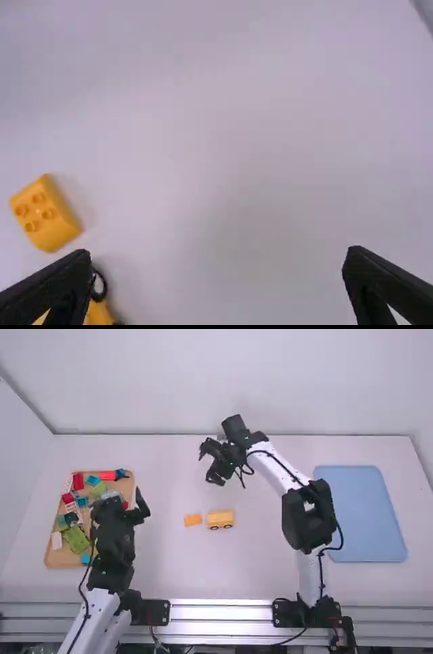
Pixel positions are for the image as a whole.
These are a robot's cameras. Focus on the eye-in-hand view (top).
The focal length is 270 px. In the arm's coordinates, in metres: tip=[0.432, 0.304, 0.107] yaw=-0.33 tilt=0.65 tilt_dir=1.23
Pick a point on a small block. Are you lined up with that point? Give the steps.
Small block: at (47, 213)
Going straight down, the gripper lands at: (218, 237)
Offset right in the picture ≈ -0.141 m
Offset up in the picture ≈ 0.020 m
Picture right, in the arm's axes = (cos(yaw), sin(yaw)) = (cos(-0.33), sin(-0.33)) = (0.946, -0.324)
Picture up, in the arm's axes = (-sin(yaw), cos(yaw)) = (0.324, 0.946)
Move = offset right × picture right + offset up × picture up = -0.141 × (0.946, -0.324) + 0.020 × (0.324, 0.946) = (-0.127, 0.065) m
New position = tip + move = (0.432, 0.304) + (-0.127, 0.065) = (0.305, 0.369) m
Length of the move = √((-0.127)² + 0.065²) = 0.143 m
Lined up (within 0.02 m)? 0.143 ≥ 0.02, so no
